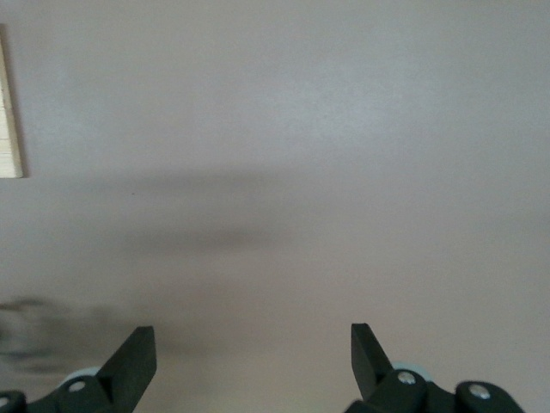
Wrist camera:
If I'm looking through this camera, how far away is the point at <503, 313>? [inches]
It's about 23.6 in away.

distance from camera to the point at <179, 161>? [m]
Maybe 0.556 m.

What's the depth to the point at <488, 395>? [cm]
9.3 cm from the camera.

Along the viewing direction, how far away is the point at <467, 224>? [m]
Around 0.566 m.

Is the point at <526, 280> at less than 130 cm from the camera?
Yes.

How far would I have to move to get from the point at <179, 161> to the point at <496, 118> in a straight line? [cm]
Close to 52.1 cm.

